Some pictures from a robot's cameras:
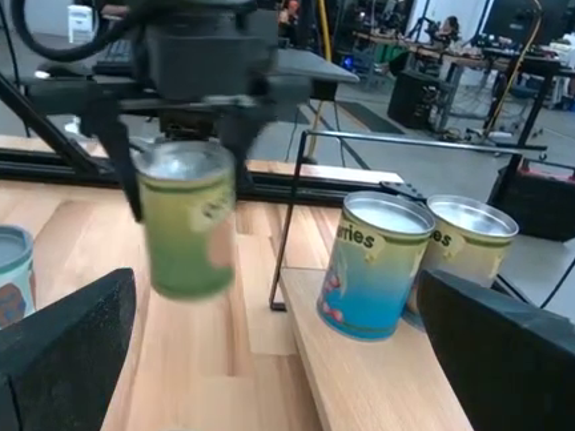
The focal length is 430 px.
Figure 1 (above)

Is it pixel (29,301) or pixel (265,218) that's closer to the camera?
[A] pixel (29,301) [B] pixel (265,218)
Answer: A
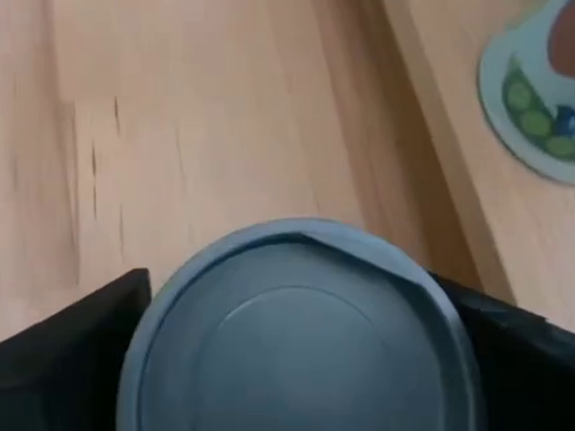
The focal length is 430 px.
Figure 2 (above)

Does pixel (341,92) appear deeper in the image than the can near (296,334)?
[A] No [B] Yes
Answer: B
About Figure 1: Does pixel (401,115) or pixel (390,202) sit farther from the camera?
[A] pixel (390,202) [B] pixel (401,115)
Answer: B
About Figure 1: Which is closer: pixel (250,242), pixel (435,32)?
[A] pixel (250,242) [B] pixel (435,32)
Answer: A
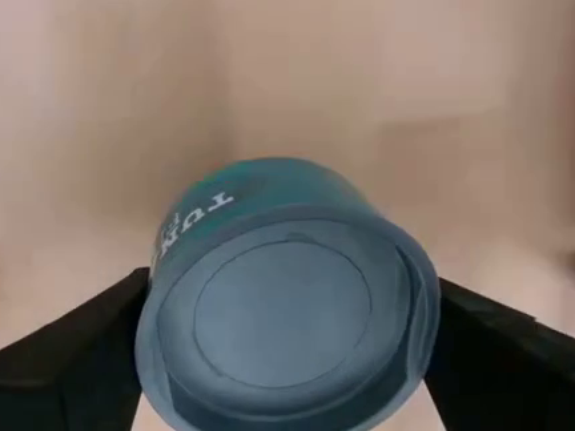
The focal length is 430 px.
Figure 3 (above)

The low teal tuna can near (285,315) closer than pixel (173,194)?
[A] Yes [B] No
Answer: A
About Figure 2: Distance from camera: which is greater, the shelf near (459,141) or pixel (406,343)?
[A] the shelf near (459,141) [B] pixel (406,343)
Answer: A
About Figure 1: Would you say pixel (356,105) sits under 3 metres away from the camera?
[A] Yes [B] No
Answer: B
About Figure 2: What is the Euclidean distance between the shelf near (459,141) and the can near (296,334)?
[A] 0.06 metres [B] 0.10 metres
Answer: B
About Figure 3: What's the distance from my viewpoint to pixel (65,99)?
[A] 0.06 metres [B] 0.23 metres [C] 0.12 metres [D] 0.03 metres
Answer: C
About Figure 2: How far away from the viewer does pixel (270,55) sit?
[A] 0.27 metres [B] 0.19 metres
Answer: B
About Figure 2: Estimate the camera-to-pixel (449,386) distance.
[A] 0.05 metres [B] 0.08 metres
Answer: B
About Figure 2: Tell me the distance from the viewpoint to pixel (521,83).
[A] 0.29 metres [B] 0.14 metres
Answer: B
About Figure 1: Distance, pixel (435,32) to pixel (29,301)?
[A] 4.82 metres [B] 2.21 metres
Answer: A
